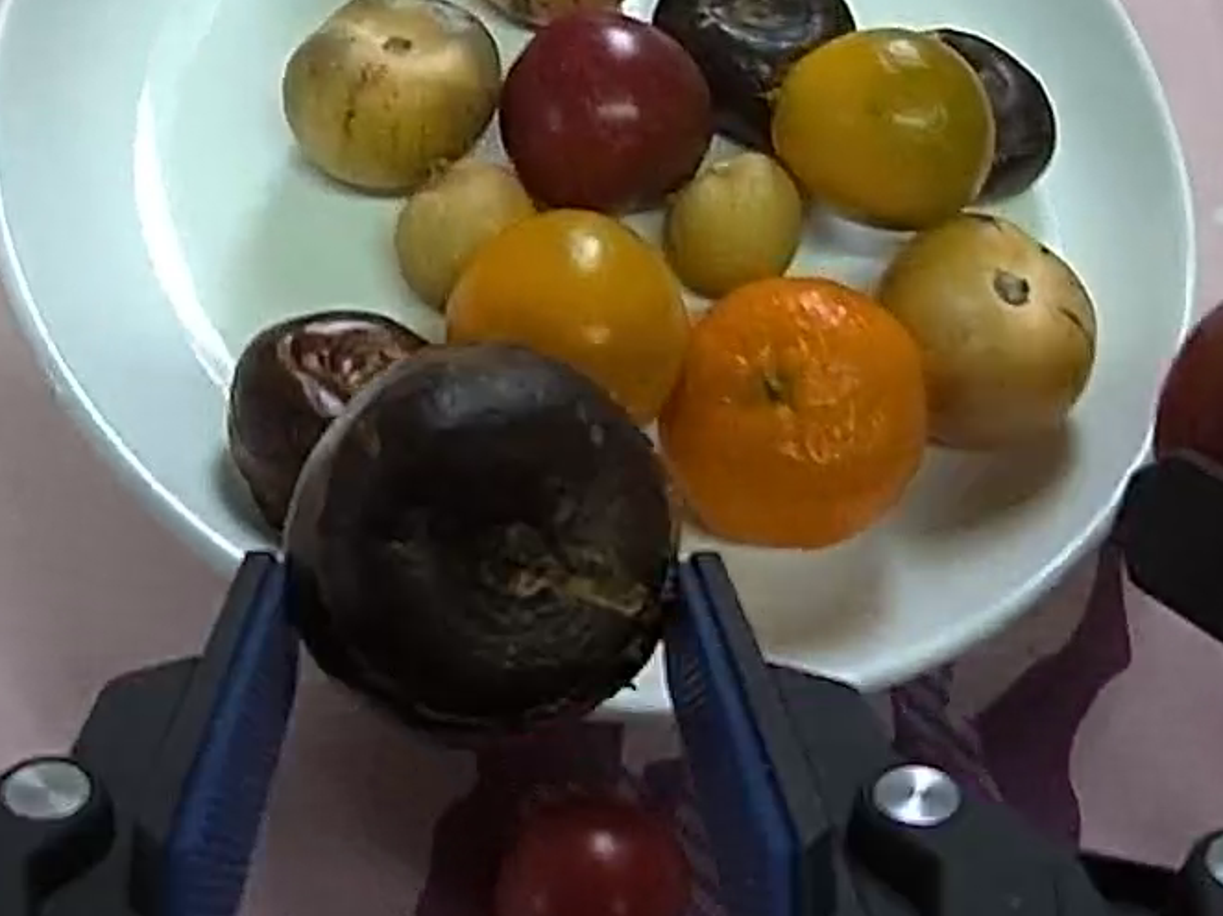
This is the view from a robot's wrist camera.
If the plate at (154,205) were picked up and set down at the dark red tomato at (593,879), it would have traveled across the image to the right.
compared to the dark round fruit at (481,538), the plate at (154,205) is more to the left in this shot.
The vertical direction in the picture that takes the plate at (154,205) to the dark red tomato at (593,879) is down.
